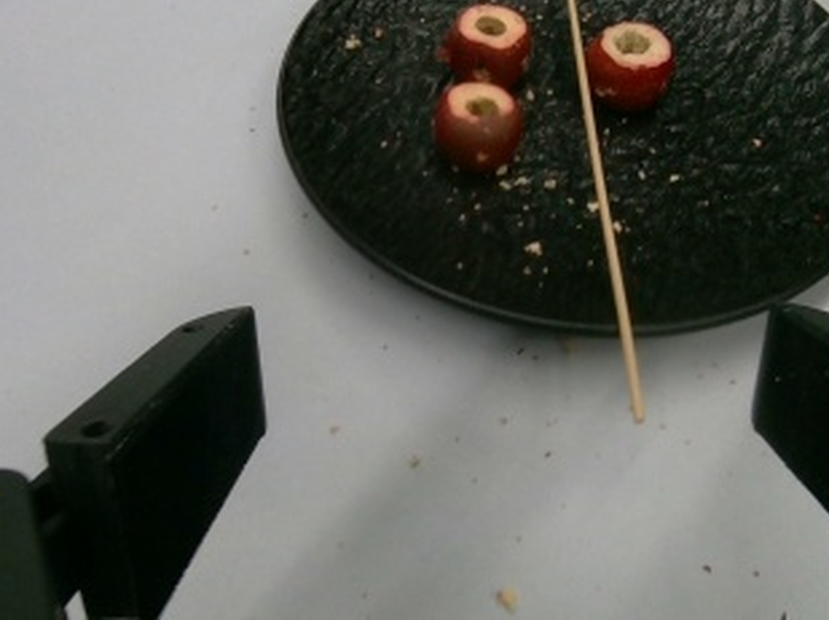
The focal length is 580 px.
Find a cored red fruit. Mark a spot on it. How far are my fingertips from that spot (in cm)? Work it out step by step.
Where the fingertips would meet: pixel (498, 336), depth ≈ 11.4 cm
Cored red fruit: pixel (631, 49), depth ≈ 21.0 cm
Forward = object depth - fingertip depth = 21.0 - 11.4 = 9.6 cm
Right of the fingertips ≈ 5.7 cm
Down from the fingertips ≈ -9.8 cm
Straight-line distance = sqrt(forward^2 + right^2 + down^2) = sqrt(9.6^2 + 5.7^2 + (-9.8)^2) = 14.9 cm
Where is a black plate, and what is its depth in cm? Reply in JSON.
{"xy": [749, 170], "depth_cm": 19.4}
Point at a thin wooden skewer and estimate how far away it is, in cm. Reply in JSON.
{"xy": [572, 6], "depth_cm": 23.5}
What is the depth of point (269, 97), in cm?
23.0
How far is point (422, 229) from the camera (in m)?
0.175
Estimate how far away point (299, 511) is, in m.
0.151
